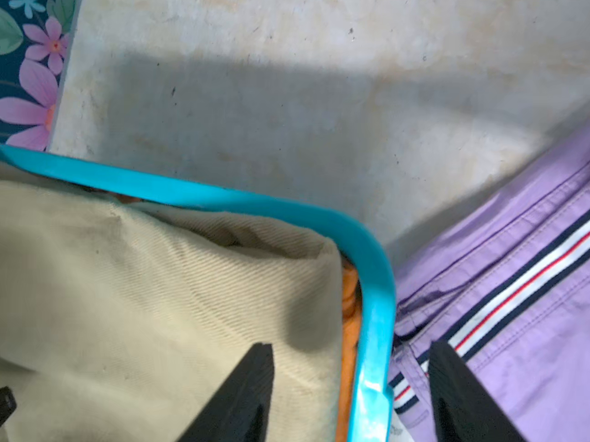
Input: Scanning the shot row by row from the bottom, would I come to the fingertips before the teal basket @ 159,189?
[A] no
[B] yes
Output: [B] yes
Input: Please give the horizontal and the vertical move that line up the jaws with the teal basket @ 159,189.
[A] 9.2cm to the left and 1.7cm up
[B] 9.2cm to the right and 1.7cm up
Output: [A] 9.2cm to the left and 1.7cm up
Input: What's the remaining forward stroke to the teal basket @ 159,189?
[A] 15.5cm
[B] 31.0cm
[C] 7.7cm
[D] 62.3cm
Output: [C] 7.7cm
